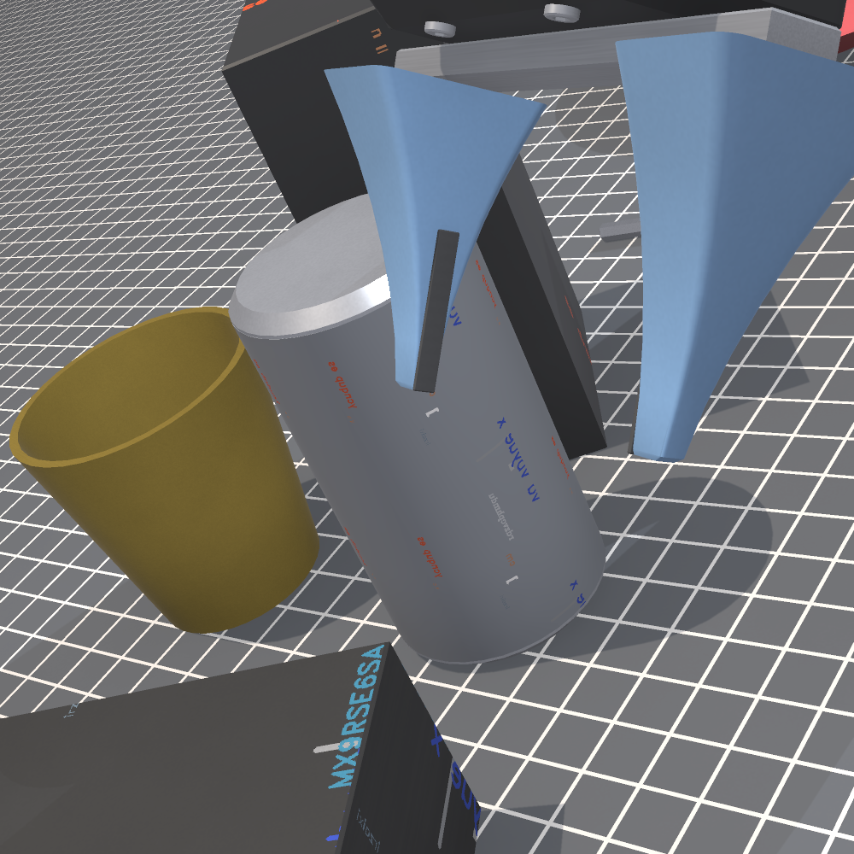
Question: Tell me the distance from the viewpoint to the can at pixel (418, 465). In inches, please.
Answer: Somewhere near 14.8 inches.

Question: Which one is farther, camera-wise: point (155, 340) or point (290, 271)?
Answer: That's point (155, 340).

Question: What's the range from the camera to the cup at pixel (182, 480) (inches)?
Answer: Approximately 17.4 inches.

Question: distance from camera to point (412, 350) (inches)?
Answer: About 10.3 inches from the camera.

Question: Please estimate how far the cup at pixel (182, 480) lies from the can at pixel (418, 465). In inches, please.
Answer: That's roughly 3.8 inches.

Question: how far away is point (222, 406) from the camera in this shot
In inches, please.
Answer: I'd say 17.4 inches.

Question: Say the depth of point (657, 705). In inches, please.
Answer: Approximately 14.9 inches.

